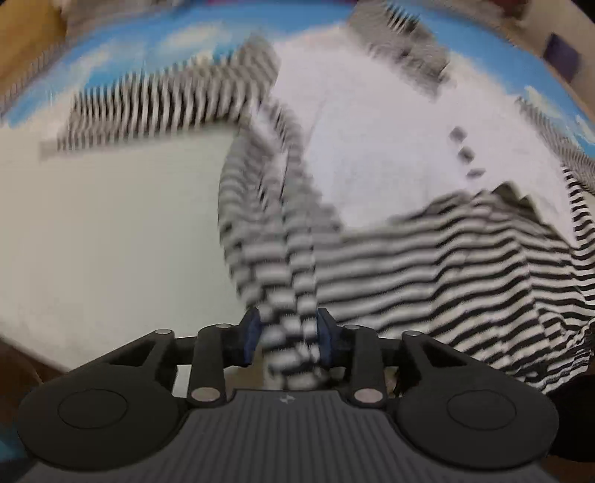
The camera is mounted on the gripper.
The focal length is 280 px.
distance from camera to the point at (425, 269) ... 20 centimetres
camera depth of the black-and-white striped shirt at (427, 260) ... 21 centimetres
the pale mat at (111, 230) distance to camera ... 23 centimetres
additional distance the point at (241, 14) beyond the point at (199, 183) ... 22 centimetres
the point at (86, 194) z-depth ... 25 centimetres
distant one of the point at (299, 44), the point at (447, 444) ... The point at (299, 44)
